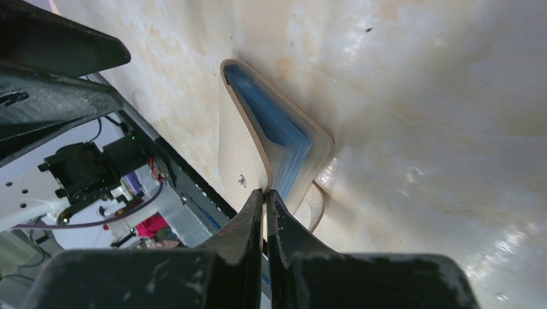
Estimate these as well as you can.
Of point (237,237) and point (342,249), which lies nearer to the camera?

point (237,237)

How far apart, point to point, are point (269,206) and point (237,237) (mm)? Just the number.

36

Range to point (269,206) (mm)? Just the number.

119

Distance of point (451,210) from the lens (mm)? Just the number.

108

Is point (129,47) at a shallower depth than point (180,32)? Answer yes or no.

No.

How much distance separates the camera from point (241,79) (mm)? Just the number.

158

